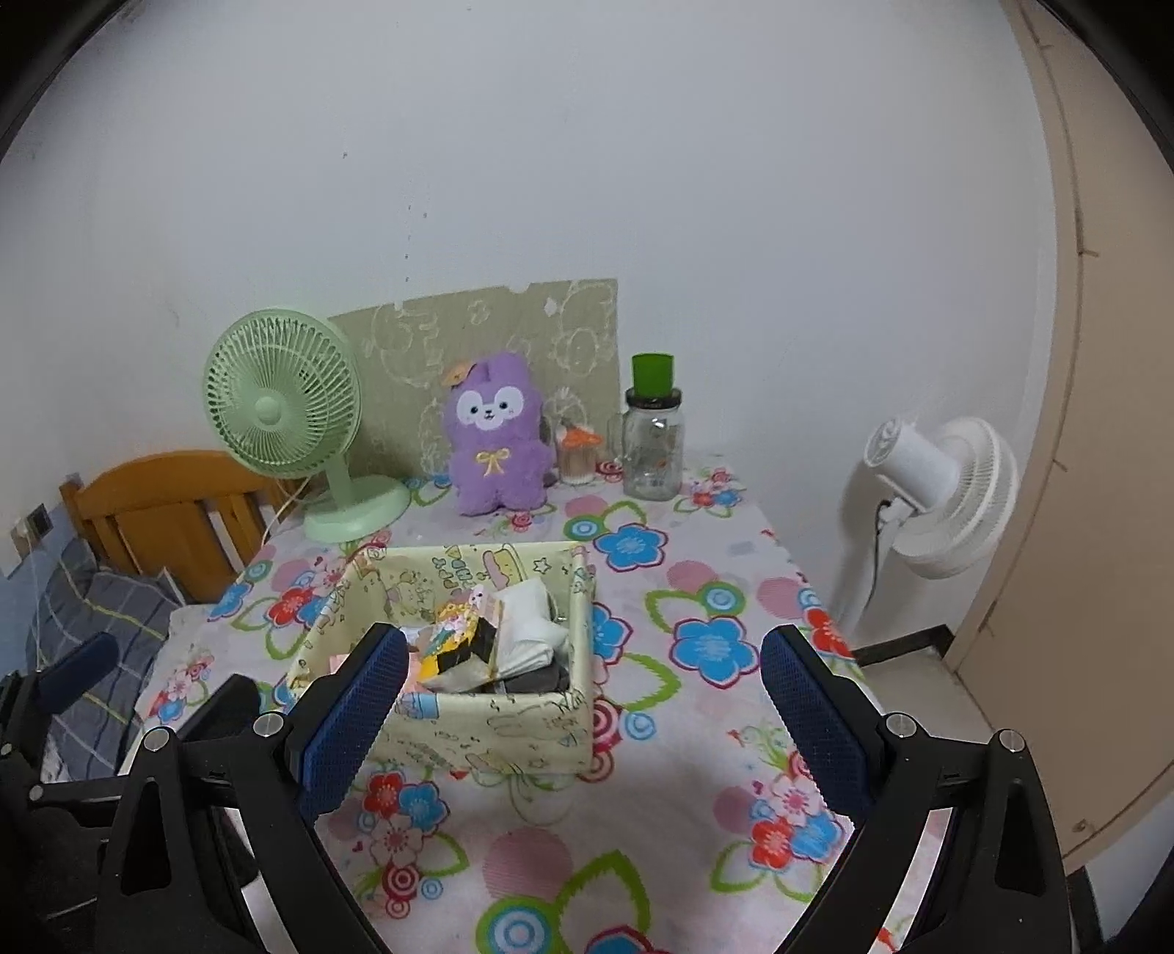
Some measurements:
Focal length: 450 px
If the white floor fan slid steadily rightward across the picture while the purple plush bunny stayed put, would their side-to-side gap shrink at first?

no

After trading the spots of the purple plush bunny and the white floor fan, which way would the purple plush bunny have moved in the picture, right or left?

right

